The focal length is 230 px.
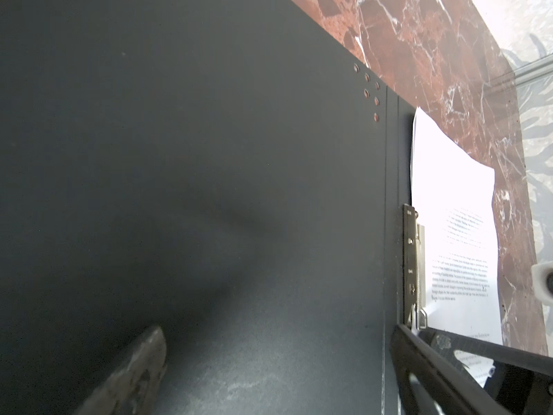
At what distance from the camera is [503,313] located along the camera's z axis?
0.349 m

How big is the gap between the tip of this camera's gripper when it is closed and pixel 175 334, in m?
0.042

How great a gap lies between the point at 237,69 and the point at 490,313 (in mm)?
407

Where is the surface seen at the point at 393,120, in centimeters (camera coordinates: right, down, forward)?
(11.1, -7.7, 22.1)

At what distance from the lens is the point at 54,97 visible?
0.086 metres

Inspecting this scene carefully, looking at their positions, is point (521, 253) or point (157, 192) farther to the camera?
point (521, 253)

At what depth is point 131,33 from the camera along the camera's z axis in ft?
0.337

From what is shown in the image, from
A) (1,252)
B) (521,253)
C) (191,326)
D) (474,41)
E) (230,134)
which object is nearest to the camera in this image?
(1,252)

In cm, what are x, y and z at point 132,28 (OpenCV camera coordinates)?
(-6.4, -7.5, 10.3)

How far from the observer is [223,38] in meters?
0.128

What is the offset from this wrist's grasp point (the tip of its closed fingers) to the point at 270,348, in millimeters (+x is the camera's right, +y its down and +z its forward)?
(-2, 19, 29)

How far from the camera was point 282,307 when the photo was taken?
131mm

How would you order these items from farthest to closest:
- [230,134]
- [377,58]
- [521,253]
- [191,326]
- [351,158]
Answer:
[521,253] > [377,58] > [351,158] > [230,134] > [191,326]

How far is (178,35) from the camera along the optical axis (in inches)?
4.51

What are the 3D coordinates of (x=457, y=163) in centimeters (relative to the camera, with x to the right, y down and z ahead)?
(23.2, -5.3, 29.9)

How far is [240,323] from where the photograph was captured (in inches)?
4.58

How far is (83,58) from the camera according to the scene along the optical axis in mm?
92

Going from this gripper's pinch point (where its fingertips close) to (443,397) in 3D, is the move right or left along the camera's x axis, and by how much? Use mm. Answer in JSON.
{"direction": "right", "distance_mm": 48}

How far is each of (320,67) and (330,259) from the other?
12.9 cm

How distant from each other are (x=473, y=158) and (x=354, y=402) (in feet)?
1.178

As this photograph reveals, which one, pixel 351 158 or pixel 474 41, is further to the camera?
pixel 474 41

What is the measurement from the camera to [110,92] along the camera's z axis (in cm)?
9.6

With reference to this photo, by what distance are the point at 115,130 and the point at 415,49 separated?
1.051 ft

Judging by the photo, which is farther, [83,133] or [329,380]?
[329,380]

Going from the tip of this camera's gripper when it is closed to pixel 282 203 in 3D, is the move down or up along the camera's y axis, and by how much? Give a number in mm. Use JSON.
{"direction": "up", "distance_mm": 53}

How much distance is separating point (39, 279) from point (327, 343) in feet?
0.469

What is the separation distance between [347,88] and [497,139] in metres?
0.433
